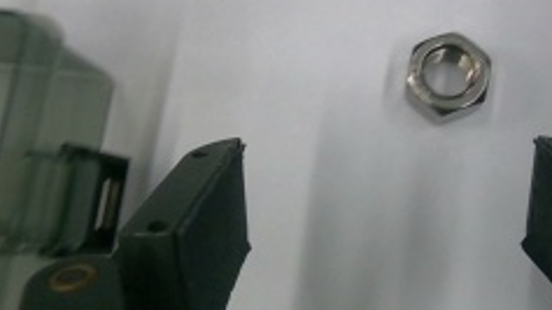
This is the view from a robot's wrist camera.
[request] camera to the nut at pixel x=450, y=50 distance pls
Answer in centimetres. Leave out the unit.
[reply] 13.6
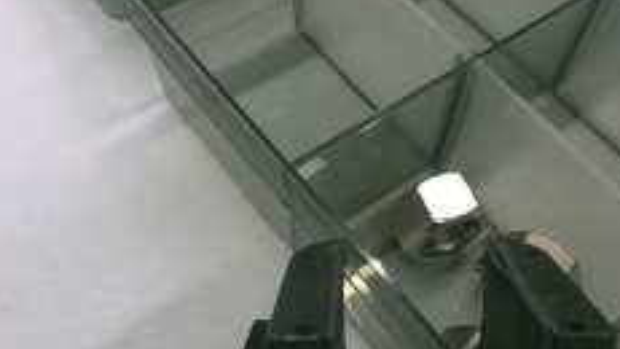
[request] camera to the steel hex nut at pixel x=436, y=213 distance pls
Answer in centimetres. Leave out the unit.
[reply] 12.0
